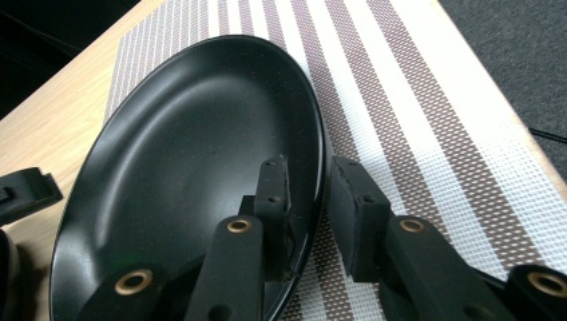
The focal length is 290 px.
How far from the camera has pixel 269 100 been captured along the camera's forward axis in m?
0.167

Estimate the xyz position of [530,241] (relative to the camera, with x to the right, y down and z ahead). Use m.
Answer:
(0.084, 0.028, 0.098)

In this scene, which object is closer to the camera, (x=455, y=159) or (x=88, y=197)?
(x=455, y=159)

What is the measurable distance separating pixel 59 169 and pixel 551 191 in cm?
41.1

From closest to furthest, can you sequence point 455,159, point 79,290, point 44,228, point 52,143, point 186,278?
point 186,278
point 455,159
point 79,290
point 44,228
point 52,143

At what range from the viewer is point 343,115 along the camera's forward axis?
155 millimetres

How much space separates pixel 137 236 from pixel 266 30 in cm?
17.4

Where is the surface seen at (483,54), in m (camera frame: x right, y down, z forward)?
(0.551, -0.291, 0.792)

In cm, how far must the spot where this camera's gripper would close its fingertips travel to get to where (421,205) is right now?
5.0

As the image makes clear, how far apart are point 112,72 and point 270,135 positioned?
288mm

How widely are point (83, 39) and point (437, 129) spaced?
165.5cm

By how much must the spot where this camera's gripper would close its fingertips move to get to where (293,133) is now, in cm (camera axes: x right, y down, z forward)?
(-0.4, -1.9, 2.4)

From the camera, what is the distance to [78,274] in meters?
0.191

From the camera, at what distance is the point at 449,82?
132 millimetres

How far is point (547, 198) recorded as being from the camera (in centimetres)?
10.0

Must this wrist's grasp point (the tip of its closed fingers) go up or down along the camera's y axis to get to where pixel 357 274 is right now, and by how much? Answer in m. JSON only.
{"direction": "down", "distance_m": 0.024}

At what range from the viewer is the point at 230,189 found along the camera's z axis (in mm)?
166

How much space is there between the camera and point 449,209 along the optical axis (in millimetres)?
113

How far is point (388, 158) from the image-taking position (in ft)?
0.439

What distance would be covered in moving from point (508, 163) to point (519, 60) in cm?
85.4

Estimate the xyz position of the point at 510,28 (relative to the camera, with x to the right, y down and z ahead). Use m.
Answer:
(0.615, -0.356, 0.781)

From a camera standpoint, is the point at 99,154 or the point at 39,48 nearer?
the point at 99,154

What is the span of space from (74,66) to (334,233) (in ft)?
1.676

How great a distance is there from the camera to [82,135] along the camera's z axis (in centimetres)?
32.5

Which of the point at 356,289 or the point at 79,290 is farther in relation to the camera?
the point at 79,290

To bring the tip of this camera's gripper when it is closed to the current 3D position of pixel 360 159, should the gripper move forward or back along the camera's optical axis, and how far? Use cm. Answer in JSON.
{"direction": "forward", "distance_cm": 2.8}

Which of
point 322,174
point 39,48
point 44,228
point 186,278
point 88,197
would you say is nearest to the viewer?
point 186,278
